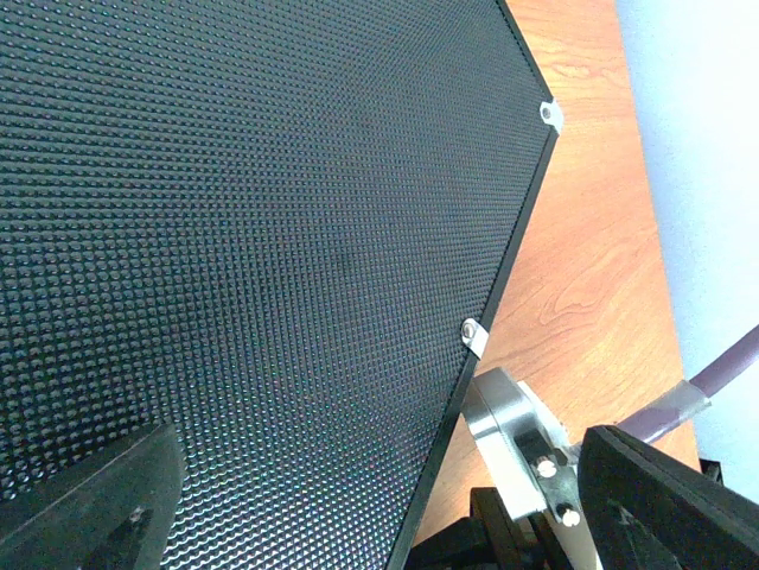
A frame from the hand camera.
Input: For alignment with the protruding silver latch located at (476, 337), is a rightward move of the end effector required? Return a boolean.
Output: true
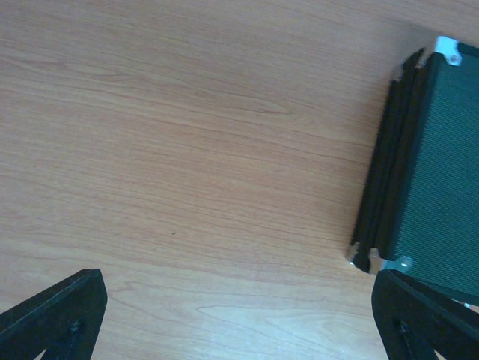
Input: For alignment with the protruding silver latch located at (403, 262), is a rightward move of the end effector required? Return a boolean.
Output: true
